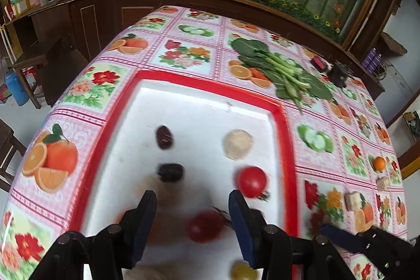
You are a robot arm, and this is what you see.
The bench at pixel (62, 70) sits 0.64 metres from the camera.
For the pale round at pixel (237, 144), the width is 0.03 metres.
